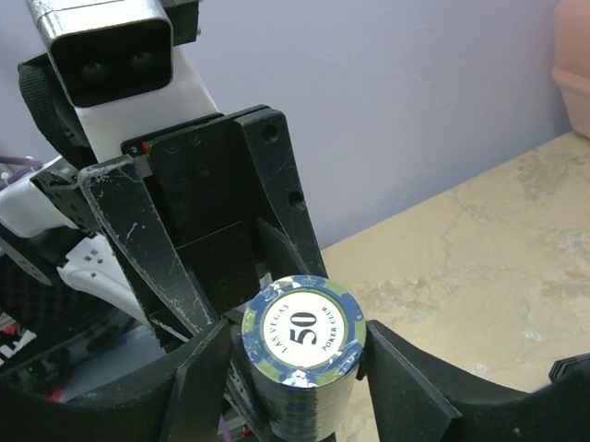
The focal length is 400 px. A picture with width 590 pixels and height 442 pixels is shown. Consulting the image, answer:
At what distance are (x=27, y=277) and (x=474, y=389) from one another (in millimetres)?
1044

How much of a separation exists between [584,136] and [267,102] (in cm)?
51.3

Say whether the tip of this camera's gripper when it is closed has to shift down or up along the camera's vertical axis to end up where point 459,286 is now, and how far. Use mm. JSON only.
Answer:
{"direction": "down", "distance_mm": 51}

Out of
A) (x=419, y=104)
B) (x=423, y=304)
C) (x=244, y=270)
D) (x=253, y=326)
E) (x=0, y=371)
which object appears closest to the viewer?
(x=253, y=326)

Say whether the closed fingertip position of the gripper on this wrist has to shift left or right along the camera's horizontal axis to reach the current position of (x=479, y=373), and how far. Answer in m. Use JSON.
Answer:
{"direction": "right", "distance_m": 0.202}

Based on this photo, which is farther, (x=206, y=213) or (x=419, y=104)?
(x=419, y=104)

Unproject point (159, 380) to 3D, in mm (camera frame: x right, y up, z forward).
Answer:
(-28, -32, 81)

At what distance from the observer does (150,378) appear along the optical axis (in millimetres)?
82

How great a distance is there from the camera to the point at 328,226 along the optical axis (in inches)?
29.95

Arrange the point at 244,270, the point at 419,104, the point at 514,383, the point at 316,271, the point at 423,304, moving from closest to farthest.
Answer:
the point at 316,271
the point at 244,270
the point at 514,383
the point at 423,304
the point at 419,104

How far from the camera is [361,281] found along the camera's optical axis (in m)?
0.636

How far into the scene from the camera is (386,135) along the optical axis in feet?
2.224

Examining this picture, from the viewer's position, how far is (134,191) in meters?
0.157

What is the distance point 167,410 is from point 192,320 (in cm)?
8.9

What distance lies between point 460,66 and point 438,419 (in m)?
0.673

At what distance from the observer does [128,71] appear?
0.511ft

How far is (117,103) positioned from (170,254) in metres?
0.068

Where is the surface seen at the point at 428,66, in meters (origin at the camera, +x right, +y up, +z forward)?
(0.210, 0.242, 0.624)

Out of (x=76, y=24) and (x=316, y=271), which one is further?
(x=316, y=271)

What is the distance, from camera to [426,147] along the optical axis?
2.266 ft

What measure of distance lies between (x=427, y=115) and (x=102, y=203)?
2.007ft

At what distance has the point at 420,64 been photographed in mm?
623

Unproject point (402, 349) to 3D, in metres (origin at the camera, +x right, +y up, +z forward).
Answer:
(0.027, -0.033, 0.101)

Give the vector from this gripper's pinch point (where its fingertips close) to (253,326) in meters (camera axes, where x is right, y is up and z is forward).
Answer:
(-0.014, 0.004, -0.017)

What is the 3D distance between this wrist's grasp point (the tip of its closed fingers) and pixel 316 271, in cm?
3.5

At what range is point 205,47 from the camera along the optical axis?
1.958 ft

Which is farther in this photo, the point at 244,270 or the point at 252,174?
the point at 244,270
